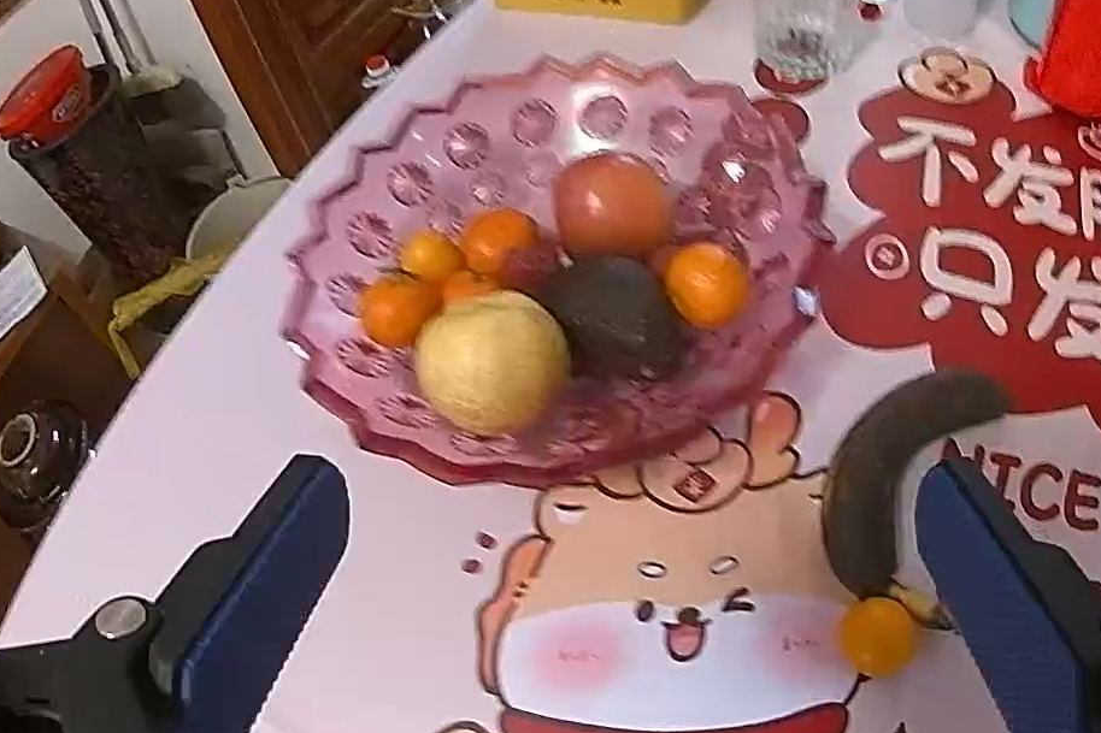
**The red apple at (613, 202) doesn't move. Which way, right or left, does the pink fruit bowl at (412, 194) need to travel in the image to reach it?**
right

**Suppose the fingers open to 10 centimeters. Is the yellow apple at (493, 359) narrow enough to slip between them? True or false?**
true

**Could you check if the dark avocado is to the left or right of the pink fruit bowl at (412, 194) in this image?**
right

